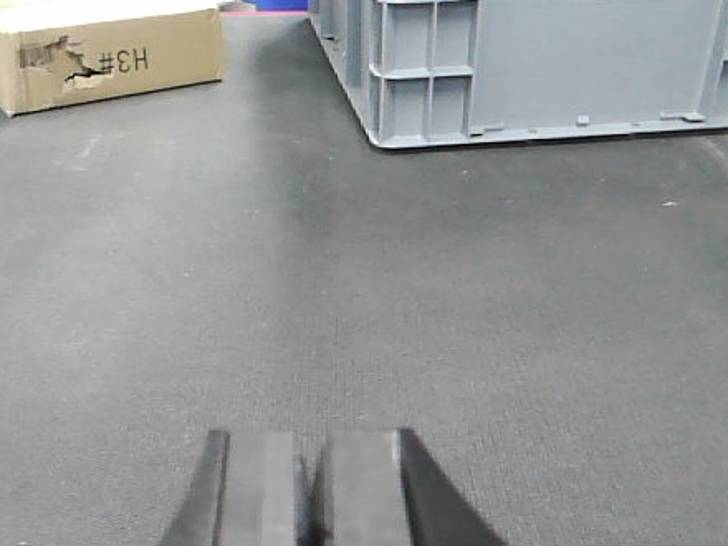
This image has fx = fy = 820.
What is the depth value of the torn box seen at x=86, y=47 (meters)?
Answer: 0.867 m
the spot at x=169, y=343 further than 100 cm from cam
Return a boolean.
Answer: false
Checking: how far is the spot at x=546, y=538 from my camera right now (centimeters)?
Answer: 36.6 cm
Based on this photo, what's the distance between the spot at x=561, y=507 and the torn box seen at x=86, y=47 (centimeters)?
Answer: 71.2 cm
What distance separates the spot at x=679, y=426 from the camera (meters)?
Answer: 0.435 m
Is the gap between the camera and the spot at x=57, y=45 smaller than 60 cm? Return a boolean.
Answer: false
